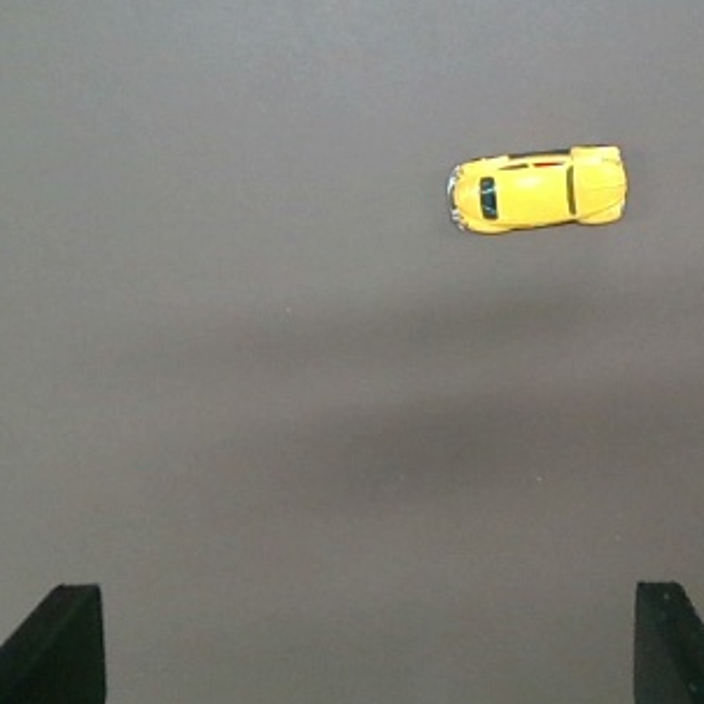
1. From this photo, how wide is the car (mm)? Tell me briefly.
About 44 millimetres, judging by the image.
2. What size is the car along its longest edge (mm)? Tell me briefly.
Around 109 millimetres long.
